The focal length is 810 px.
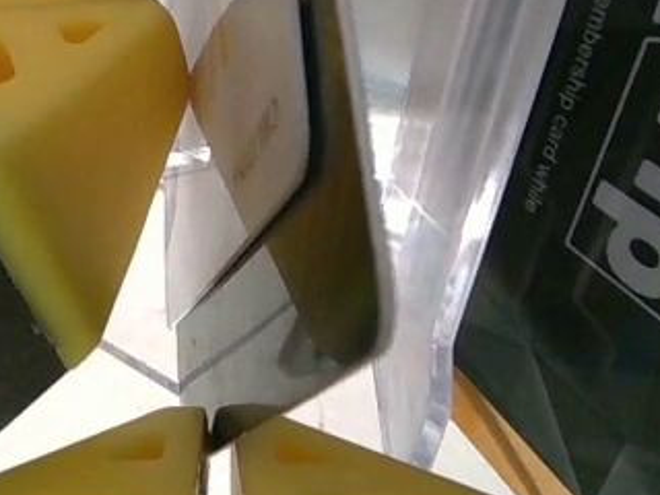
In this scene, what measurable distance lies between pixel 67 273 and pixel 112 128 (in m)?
0.02

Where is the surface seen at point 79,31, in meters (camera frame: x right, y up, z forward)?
(-0.028, 0.024, 0.086)

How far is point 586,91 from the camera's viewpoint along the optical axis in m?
0.10

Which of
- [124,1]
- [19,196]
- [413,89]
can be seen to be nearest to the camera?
[19,196]

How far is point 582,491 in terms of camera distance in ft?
0.35

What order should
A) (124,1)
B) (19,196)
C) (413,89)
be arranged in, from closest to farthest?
(19,196)
(124,1)
(413,89)

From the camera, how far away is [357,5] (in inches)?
5.23

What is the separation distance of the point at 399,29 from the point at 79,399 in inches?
5.32

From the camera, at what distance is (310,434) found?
3.36 inches

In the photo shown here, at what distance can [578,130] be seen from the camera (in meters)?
0.10

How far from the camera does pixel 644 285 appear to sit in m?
0.09

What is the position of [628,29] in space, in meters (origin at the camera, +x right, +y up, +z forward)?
(0.031, 0.023, 0.088)

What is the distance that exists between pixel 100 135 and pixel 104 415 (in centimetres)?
14.8

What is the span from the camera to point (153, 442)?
8.1cm

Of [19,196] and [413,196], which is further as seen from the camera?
[413,196]

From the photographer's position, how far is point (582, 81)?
95 millimetres

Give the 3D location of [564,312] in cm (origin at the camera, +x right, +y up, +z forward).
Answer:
(2.8, -0.7, 10.4)

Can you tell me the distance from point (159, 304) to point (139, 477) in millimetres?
111

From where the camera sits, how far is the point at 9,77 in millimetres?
79

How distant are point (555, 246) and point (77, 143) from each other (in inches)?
2.32

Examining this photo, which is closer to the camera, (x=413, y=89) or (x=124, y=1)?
(x=124, y=1)
